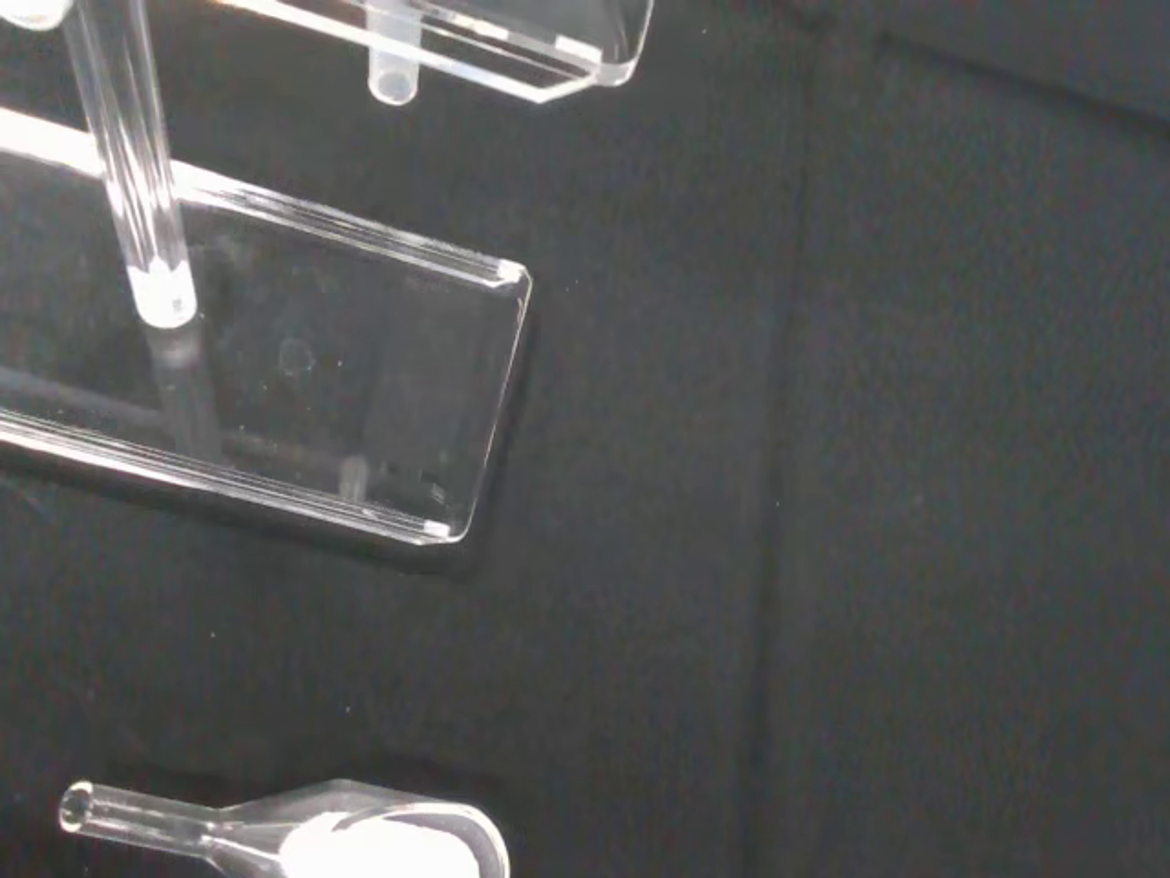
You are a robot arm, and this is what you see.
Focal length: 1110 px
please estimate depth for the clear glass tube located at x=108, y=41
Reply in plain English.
219 millimetres.

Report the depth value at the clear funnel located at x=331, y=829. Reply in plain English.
The depth is 267 millimetres.

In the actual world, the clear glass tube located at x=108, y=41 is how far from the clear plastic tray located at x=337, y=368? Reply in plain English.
I get 127 millimetres.

